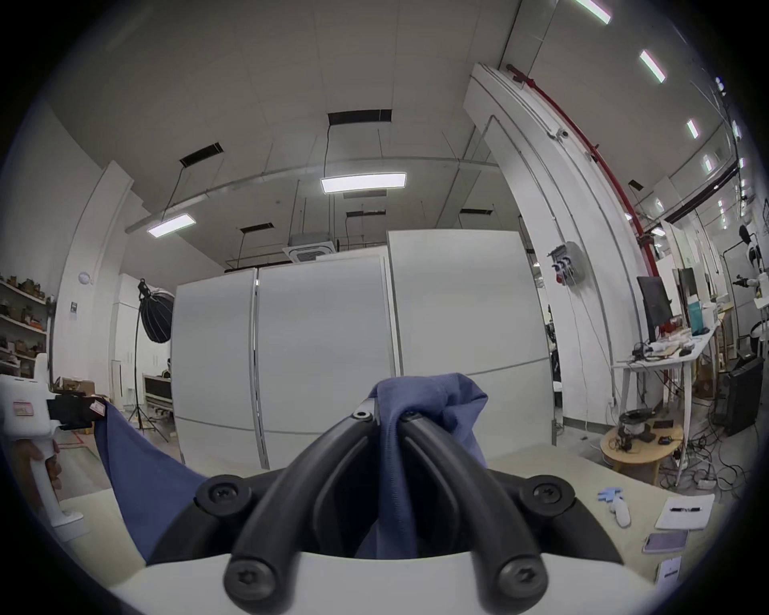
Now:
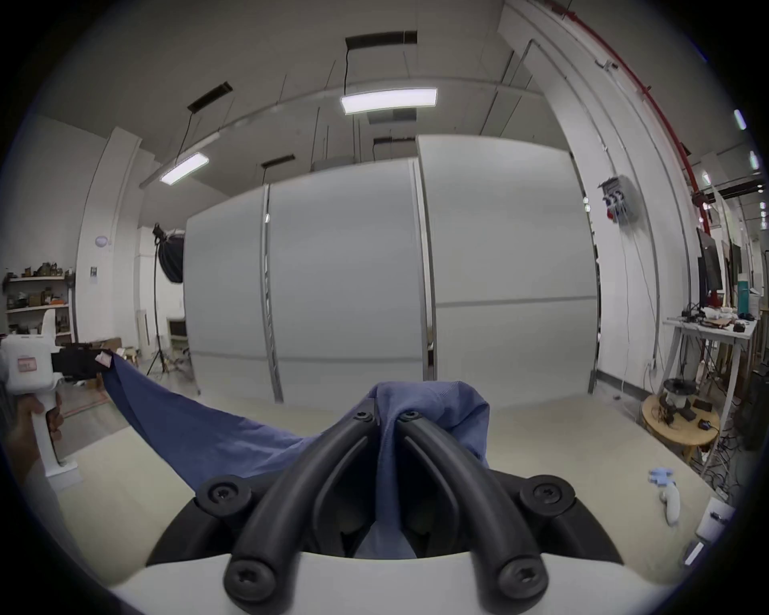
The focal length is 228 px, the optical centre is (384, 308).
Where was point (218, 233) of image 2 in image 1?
[208, 306]
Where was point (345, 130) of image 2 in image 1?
[321, 203]
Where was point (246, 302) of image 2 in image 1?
[235, 375]
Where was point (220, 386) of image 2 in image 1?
[206, 449]
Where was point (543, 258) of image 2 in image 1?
[496, 332]
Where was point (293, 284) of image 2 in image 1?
[280, 363]
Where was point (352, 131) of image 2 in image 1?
[327, 206]
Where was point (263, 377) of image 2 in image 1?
[250, 444]
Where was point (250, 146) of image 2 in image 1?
[232, 210]
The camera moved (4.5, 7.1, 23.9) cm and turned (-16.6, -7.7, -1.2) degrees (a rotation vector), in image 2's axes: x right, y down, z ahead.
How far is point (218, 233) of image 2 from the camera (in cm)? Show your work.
Same point in image 1: (208, 306)
Lens distortion: too large to triangulate
Estimated depth: about 139.6 cm
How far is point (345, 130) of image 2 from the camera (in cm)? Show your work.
Same point in image 1: (321, 203)
Lens distortion: too large to triangulate
Estimated depth: about 485.4 cm
